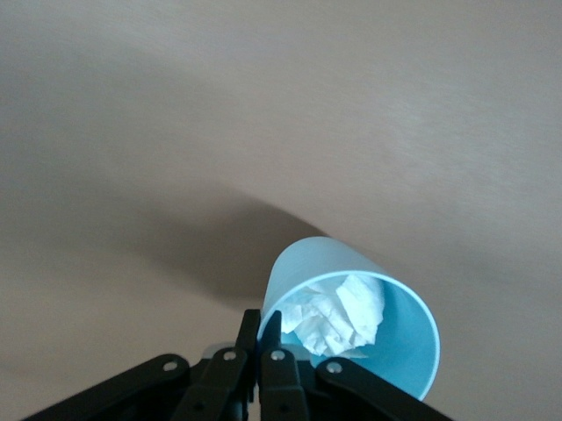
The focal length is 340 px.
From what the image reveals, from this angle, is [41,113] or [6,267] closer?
[41,113]

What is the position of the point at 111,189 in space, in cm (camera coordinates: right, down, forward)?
(-10.3, -1.5, 20.1)

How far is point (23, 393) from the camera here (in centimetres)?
24.0

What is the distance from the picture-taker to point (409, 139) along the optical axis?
198mm

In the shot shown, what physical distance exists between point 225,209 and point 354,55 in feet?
0.37

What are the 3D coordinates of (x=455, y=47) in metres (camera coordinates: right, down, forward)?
(0.094, -0.091, 0.185)

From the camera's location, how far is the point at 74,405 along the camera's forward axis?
0.09m

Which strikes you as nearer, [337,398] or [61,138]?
[337,398]

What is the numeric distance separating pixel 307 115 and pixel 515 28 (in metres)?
0.12

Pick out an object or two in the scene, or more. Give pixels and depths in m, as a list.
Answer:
- duller blue cup [378, 351]: 0.177 m

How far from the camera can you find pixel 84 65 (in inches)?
7.18

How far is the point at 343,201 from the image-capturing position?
207mm

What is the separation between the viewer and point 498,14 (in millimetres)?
181

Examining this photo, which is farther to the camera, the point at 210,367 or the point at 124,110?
the point at 124,110

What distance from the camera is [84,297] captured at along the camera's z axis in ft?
0.72

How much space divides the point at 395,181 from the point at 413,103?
0.04 m

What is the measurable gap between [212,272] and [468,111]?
0.594 ft

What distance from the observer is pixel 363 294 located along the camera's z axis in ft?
0.59
